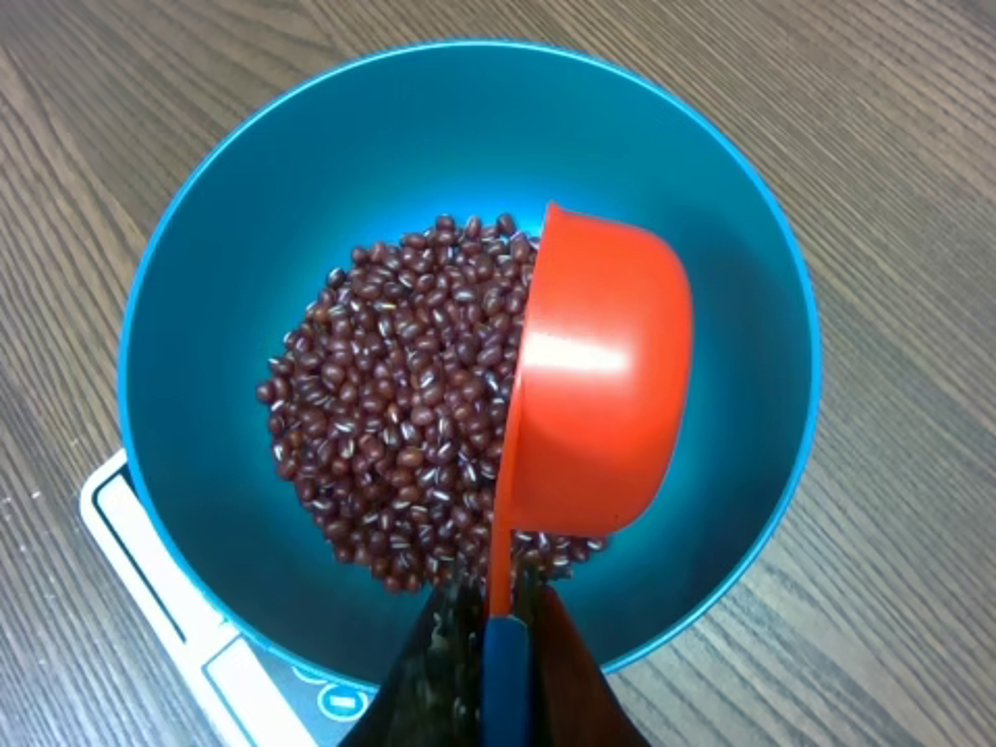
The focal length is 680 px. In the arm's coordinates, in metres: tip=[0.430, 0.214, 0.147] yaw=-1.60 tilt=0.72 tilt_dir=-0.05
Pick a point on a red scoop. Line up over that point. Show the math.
Red scoop: pixel (596, 395)
Going straight down, the gripper lands at: (507, 592)
Error right in the image ~ 0.013 m
Error up in the image ~ 0.034 m
Image right, in the arm's axes = (cos(yaw), sin(yaw)) = (cos(-1.60), sin(-1.60)) = (-0.029, -1.000)
Image up, in the arm's axes = (-sin(yaw), cos(yaw)) = (1.000, -0.029)
Move = error right * image right + error up * image up = 0.013 * (-0.029, -1.000) + 0.034 * (1.000, -0.029) = (0.034, -0.014) m
Goal = tip + move = (0.430, 0.214) + (0.034, -0.014) = (0.464, 0.200) m
Distance to move = sqrt(0.034**2 + (-0.014)**2) = 0.037 m
Lined up already (within 0.02 m)? 0.037 >= 0.02, so no
